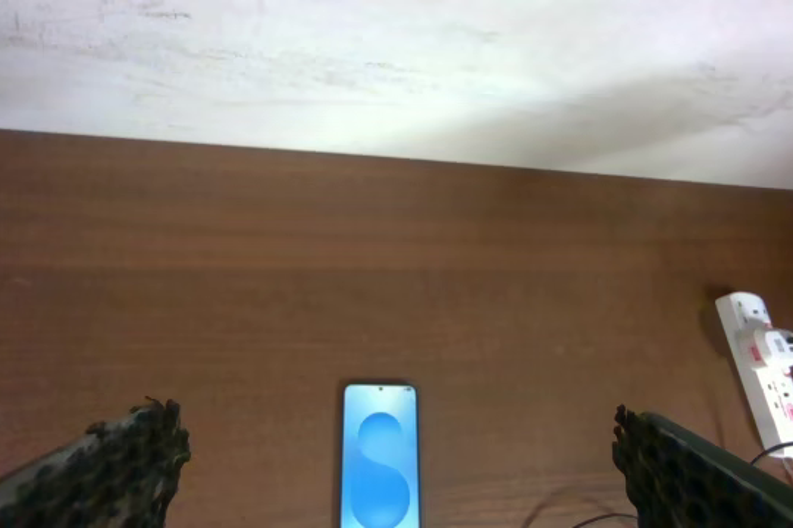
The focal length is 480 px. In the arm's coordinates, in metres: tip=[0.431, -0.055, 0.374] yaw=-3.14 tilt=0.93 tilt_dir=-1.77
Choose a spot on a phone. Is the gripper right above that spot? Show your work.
Phone: pixel (378, 427)
Spot straight below the gripper: (294, 477)
Offset right in the picture ~ 0.074 m
Offset up in the picture ~ 0.047 m
Picture right, in the arm's axes = (cos(yaw), sin(yaw)) = (cos(-3.14), sin(-3.14)) = (-1.000, -0.002)
Picture up, in the arm's axes = (-sin(yaw), cos(yaw)) = (0.002, -1.000)
Move = offset right * picture right + offset up * picture up = 0.074 * (-1.000, -0.002) + 0.047 * (0.002, -1.000) = (-0.074, -0.047) m
Goal = tip + move = (0.431, -0.055) + (-0.074, -0.047) = (0.357, -0.102) m
Distance to move = sqrt((-0.074)**2 + (-0.047)**2) = 0.088 m
Lined up (within 0.02 m)? 0.088 >= 0.02, so no
